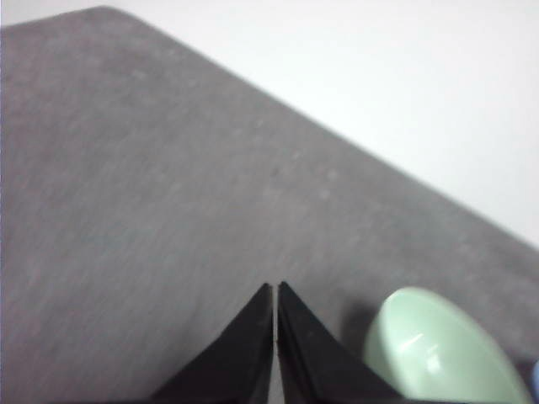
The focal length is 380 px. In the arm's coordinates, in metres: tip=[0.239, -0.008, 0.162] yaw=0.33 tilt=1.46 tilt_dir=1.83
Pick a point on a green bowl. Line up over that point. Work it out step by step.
Green bowl: at (425, 347)
Where the gripper would land: below the image
Offset right in the image: about 0.206 m
Offset up in the image: about 0.145 m
Image right, in the arm's axes = (cos(yaw), sin(yaw)) = (cos(0.33), sin(0.33)) = (0.946, 0.324)
Image up, in the arm's axes = (-sin(yaw), cos(yaw)) = (-0.324, 0.946)
Move = offset right * image right + offset up * image up = 0.206 * (0.946, 0.324) + 0.145 * (-0.324, 0.946) = (0.148, 0.204) m
Target = tip + move = (0.239, -0.008) + (0.148, 0.204) = (0.387, 0.196) m
Distance to move = sqrt(0.148^2 + 0.204^2) = 0.252 m
Already lined up (within 0.02 m)? 0.252 >= 0.02, so no
